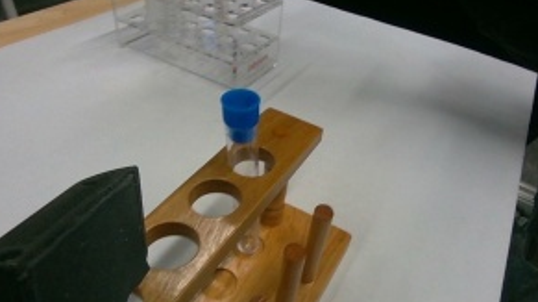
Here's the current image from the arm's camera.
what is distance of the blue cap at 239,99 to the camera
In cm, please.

It's about 16.8 centimetres away.

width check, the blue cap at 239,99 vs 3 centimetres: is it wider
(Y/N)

N.

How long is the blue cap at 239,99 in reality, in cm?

Somewhere around 2.2 centimetres.

